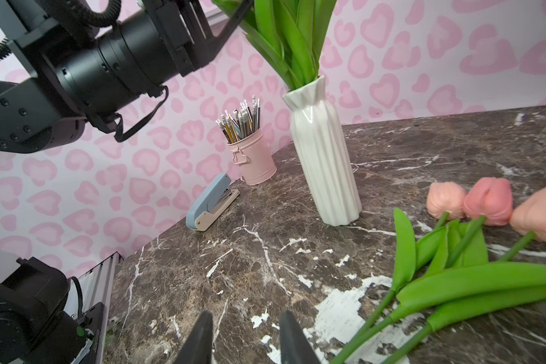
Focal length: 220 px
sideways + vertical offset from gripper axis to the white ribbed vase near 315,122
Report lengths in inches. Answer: Move the gripper 3.1 inches right and 1.9 inches up.
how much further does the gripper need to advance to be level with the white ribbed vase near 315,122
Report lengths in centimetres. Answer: 19.9 centimetres more.
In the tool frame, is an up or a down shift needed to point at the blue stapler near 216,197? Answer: In the end effector's frame, the vertical direction toward the blue stapler near 216,197 is down.
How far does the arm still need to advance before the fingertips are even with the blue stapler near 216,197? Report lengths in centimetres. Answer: Close to 39.9 centimetres.
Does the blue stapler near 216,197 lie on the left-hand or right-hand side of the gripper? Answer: From what I can see, left.
